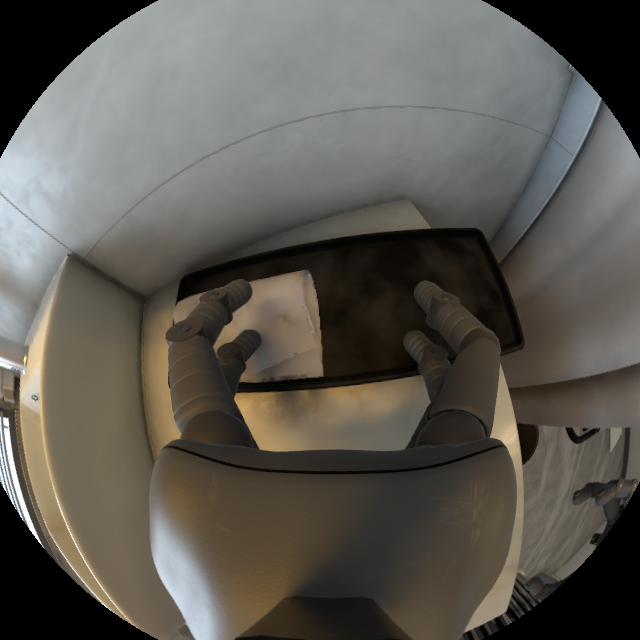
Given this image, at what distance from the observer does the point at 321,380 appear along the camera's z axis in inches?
5.93

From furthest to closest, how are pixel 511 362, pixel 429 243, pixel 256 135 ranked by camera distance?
1. pixel 511 362
2. pixel 429 243
3. pixel 256 135

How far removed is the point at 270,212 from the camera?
0.18 m

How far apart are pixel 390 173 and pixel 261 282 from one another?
0.528 feet

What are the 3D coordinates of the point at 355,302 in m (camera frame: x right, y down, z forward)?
(0.028, -0.014, 0.167)

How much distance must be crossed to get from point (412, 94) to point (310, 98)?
82mm

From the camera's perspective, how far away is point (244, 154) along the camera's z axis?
0.397 ft

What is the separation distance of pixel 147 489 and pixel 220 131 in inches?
12.66

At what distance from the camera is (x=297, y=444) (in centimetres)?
14.4

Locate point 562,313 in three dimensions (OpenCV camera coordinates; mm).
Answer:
(401, -11, 193)

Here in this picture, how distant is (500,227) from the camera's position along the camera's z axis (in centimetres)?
28.8

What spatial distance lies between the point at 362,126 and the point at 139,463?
0.37m

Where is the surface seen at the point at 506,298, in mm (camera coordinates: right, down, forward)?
(164, -19, 139)

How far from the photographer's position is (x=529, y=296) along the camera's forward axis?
27.7 centimetres

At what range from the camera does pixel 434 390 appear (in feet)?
0.32

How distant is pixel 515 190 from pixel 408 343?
1.106ft

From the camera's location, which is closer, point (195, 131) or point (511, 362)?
point (195, 131)

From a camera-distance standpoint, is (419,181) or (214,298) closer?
(214,298)

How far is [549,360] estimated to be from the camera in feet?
0.66

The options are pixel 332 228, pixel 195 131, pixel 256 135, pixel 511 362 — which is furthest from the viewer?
pixel 511 362

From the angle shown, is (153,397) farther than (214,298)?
Yes

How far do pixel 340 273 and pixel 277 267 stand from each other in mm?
58

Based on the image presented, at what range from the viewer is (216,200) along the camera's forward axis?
0.493ft
